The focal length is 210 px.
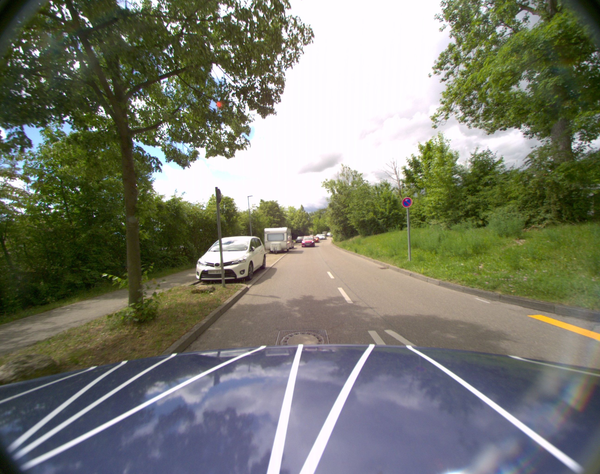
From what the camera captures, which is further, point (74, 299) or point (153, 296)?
point (74, 299)

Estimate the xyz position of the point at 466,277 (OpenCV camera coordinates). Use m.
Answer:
(4.81, 1.12, 6.14)

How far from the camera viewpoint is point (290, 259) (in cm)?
1561

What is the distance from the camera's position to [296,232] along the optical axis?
5926 cm

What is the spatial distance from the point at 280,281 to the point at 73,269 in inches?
252

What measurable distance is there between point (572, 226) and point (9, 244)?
59.6 ft

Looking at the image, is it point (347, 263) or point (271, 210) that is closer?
point (347, 263)

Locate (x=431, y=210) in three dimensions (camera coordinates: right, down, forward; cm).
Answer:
(975, -216, 1579)

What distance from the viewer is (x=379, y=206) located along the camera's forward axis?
875 inches

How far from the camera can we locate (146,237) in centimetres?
887

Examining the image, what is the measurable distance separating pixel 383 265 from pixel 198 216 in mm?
11204

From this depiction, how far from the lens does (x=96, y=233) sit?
6.83 meters

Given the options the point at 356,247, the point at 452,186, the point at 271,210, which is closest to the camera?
the point at 452,186

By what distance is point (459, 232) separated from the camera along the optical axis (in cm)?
1166

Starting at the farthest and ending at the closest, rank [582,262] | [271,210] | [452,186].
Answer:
[271,210] → [452,186] → [582,262]

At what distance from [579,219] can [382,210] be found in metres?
13.8

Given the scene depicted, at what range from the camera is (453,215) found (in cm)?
1291

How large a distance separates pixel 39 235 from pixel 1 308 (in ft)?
6.31

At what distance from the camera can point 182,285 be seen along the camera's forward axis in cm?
760

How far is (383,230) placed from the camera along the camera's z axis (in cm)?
2281

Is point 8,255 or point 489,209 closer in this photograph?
point 8,255

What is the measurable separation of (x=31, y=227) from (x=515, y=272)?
44.3ft

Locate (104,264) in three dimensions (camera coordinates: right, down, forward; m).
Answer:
(-6.80, 0.88, 7.28)
